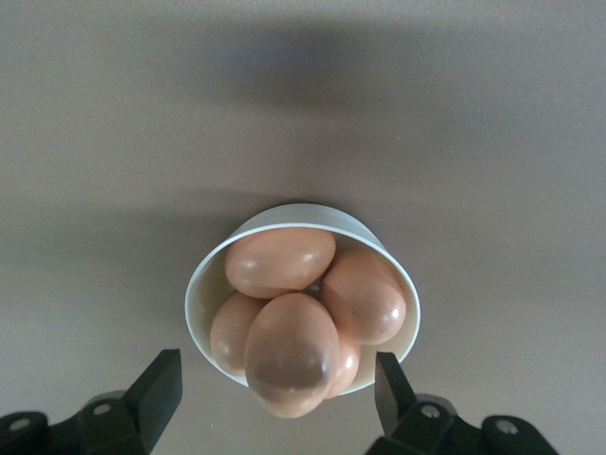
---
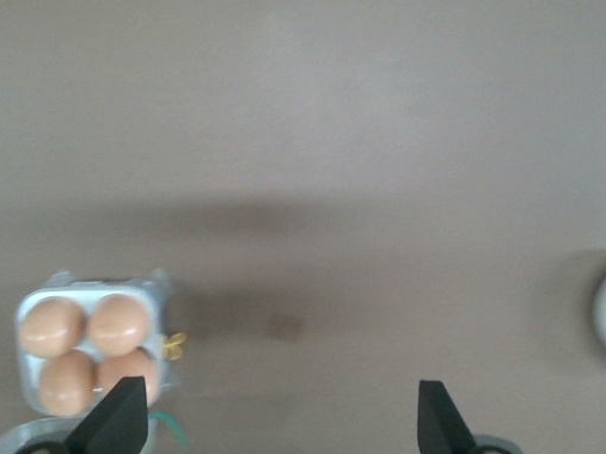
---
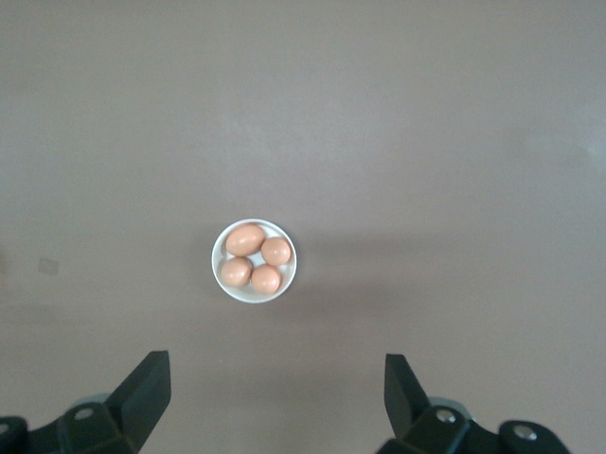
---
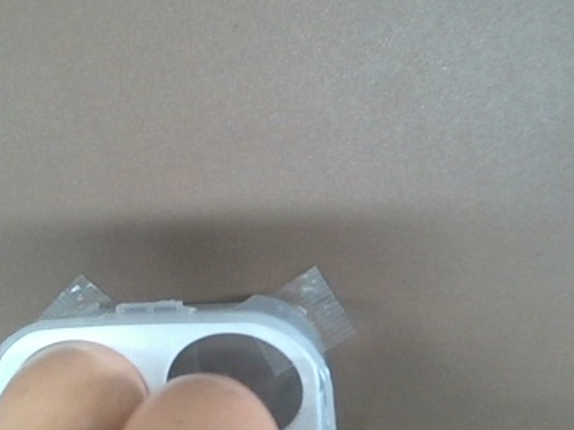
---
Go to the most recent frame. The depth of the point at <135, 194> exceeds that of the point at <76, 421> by 2in.
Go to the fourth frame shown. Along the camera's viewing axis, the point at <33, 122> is 8in out.
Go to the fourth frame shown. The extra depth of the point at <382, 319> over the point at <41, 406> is 2in.
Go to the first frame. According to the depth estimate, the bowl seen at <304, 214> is 7in from the camera.
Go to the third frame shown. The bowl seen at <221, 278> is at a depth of 21in.
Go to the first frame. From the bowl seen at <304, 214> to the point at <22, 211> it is 7in.
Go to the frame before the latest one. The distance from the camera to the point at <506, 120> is 21in.
